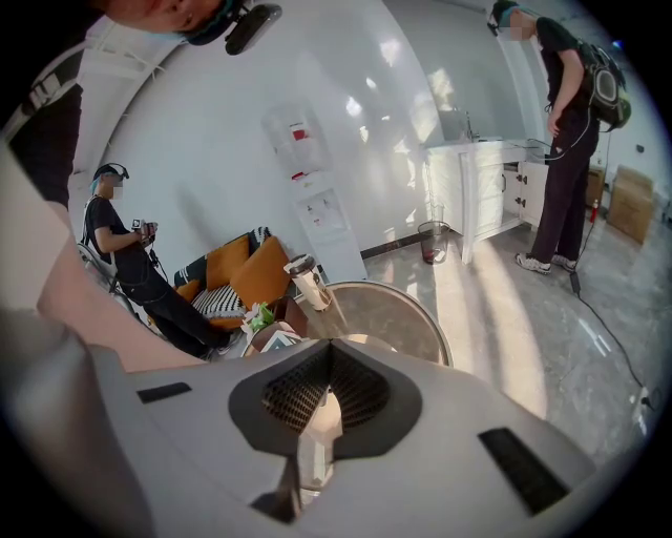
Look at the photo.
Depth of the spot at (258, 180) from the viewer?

1093 mm

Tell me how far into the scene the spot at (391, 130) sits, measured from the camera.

926 mm

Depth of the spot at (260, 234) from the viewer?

1291 mm

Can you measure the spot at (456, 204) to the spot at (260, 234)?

1541 mm

